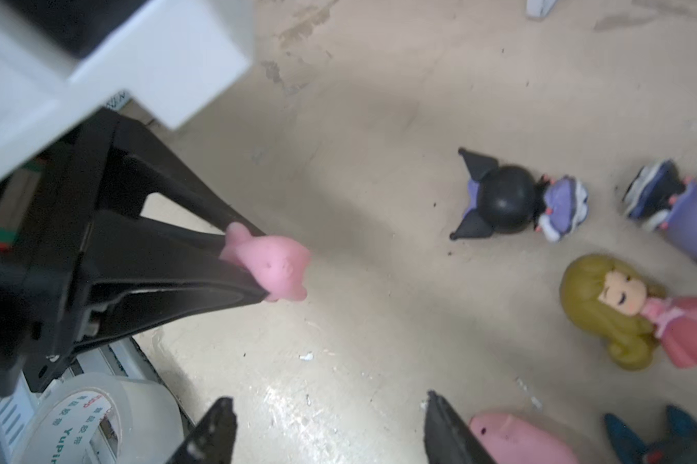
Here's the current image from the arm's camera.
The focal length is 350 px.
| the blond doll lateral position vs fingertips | 13.2 cm right |
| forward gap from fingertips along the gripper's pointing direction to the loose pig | 2.8 cm |
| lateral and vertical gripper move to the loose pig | 8.8 cm right; 6.4 cm down |
